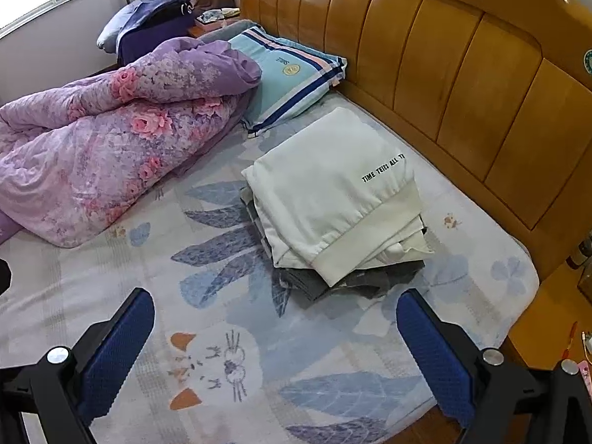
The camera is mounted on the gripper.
Question: If the wooden headboard at x=450, y=43 were pushed a little toward the left edge of the frame, would it get farther from the centre?
Answer: no

Question: Which side edge, right or left, would the wooden headboard at x=450, y=43 leave the frame through if it took the longest horizontal path out?
Answer: left

